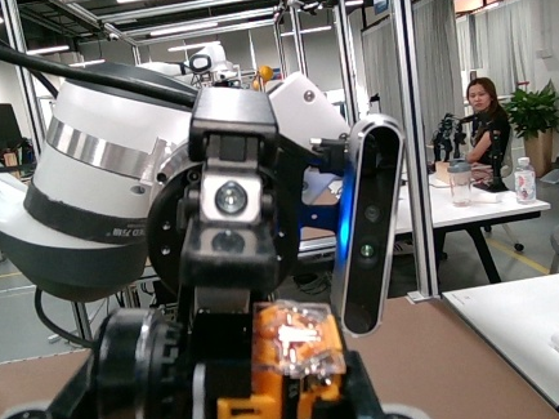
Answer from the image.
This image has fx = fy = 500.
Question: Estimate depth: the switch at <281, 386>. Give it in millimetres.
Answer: about 121 millimetres

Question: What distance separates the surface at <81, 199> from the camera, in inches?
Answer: about 12.8 inches

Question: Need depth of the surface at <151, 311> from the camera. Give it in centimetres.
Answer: about 13.6 centimetres

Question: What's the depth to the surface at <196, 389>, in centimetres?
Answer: about 11.8 centimetres

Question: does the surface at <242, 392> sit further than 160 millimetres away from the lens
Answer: no

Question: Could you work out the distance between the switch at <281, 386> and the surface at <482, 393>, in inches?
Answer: about 35.9 inches

